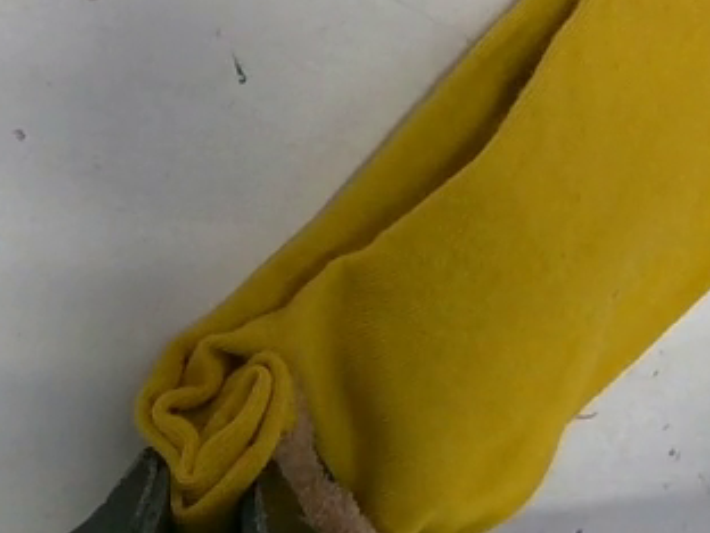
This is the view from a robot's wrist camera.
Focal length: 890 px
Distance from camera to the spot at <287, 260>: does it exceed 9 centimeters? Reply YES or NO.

YES

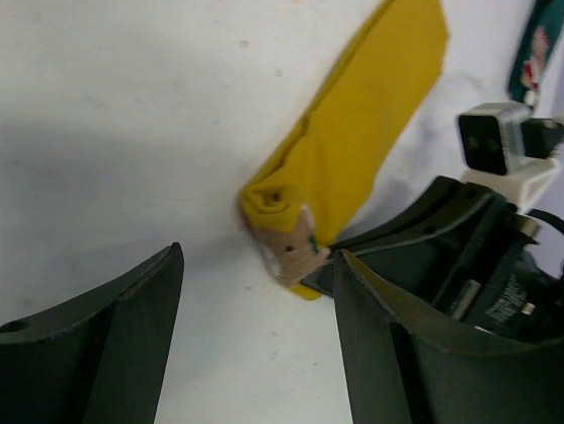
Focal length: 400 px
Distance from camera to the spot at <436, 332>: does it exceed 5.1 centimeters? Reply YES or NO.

YES

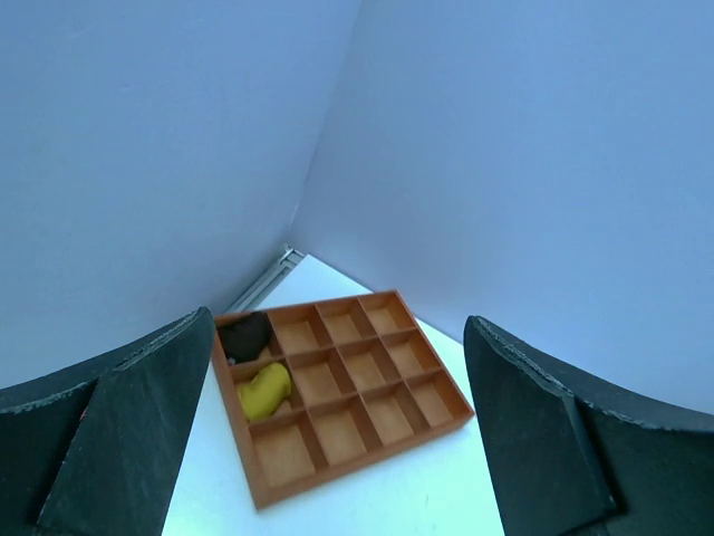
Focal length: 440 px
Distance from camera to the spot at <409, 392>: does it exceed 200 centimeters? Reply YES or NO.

NO

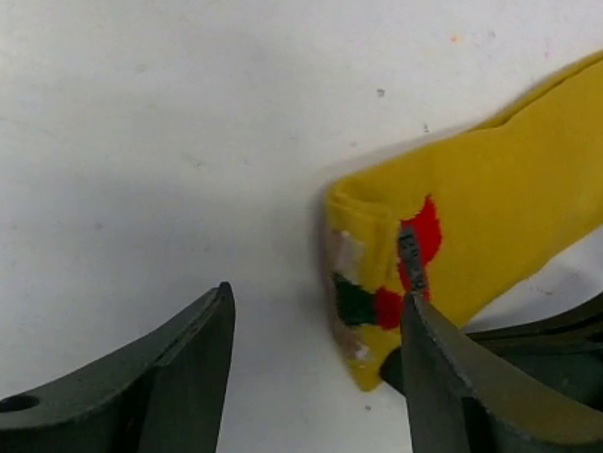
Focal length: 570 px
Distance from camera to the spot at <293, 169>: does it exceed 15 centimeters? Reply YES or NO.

YES

